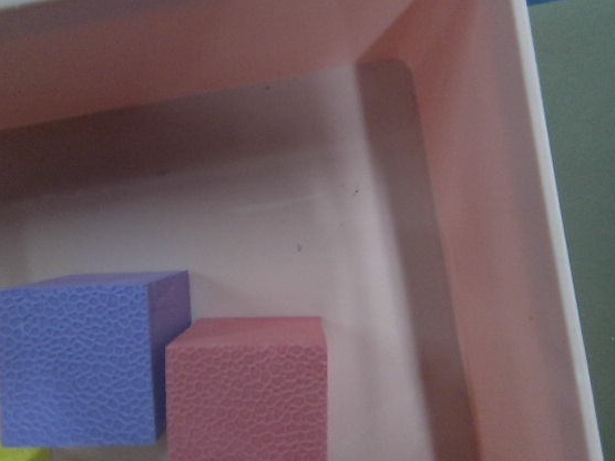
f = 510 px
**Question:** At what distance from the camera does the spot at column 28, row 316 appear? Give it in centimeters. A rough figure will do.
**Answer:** It's about 19 centimeters away.

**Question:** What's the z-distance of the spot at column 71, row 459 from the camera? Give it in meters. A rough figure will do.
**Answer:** Roughly 0.25 meters from the viewpoint.

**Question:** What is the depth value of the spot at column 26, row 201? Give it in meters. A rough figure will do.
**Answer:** Around 0.25 meters.

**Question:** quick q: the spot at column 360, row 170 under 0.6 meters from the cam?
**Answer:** yes

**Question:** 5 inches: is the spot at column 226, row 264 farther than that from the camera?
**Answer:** yes

